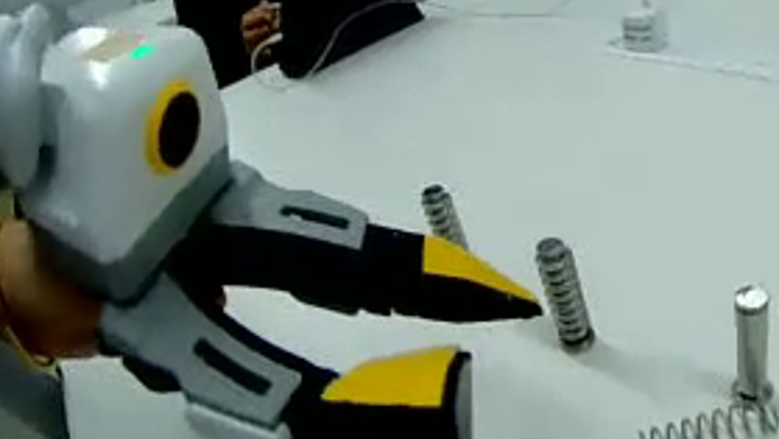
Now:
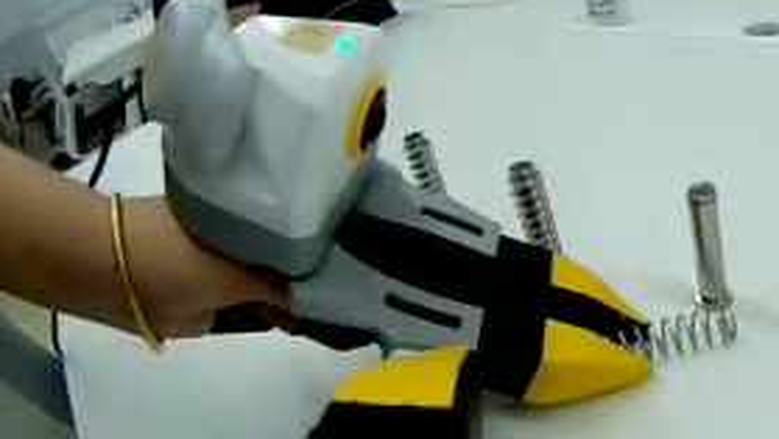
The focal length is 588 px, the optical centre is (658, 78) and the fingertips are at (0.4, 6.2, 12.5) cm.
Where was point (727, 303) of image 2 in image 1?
[767, 398]
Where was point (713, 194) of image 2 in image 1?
[762, 302]
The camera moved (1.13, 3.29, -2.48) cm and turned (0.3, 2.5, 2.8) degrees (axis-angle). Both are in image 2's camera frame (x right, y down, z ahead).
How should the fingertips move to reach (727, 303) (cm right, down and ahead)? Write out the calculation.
In image 1: (767, 398)
Lens distortion: too large to triangulate
Estimated depth ≈ 23.6 cm
Right of the camera ≈ 2.9 cm
Down from the camera ≈ 9.5 cm
From the fingertips = (right, down, depth) - fingertips = (2.9, 9.5, 23.6) - (0.4, 6.2, 12.5) = (2.5, 3.3, 11.1) cm
Between the fingers? no
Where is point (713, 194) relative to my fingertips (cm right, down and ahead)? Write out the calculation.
In image 1: (762, 302)
Lens distortion: too large to triangulate
Estimated depth ≈ 21.7 cm
Right of the camera = (x - centre x) * depth / focal length = (713 - 658) * 21.7 / 588 = 2.0 cm
Down from the camera = (y - centre y) * depth / focal length = (194 - 78) * 21.7 / 588 = 4.3 cm
From the fingertips = (right, down, depth) - fingertips = (2.0, 4.3, 21.7) - (0.4, 6.2, 12.5) = (1.6, -1.9, 9.2) cm
Between the fingers? no
